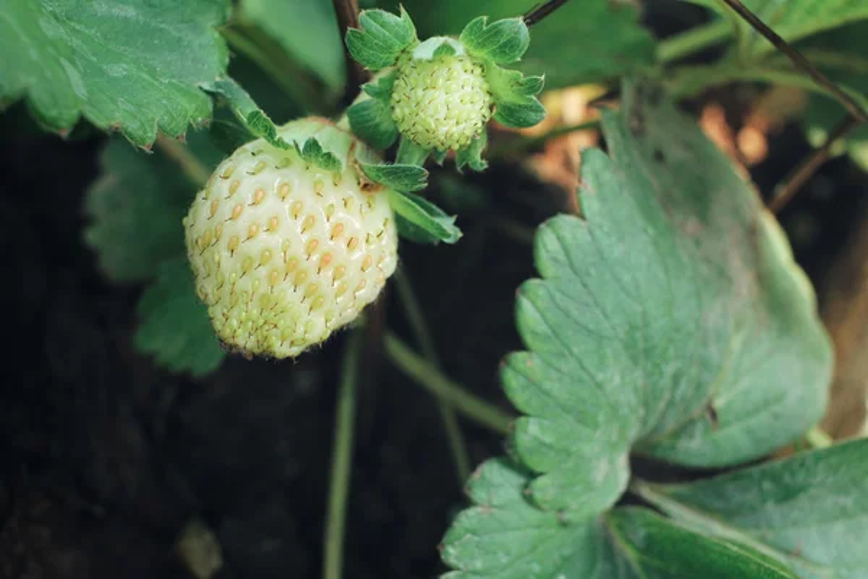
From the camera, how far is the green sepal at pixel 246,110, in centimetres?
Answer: 14.9
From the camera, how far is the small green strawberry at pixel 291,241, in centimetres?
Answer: 14.4
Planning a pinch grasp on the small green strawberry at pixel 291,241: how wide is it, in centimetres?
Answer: 2.3
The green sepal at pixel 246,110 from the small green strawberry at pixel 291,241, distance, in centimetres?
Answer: 1.7
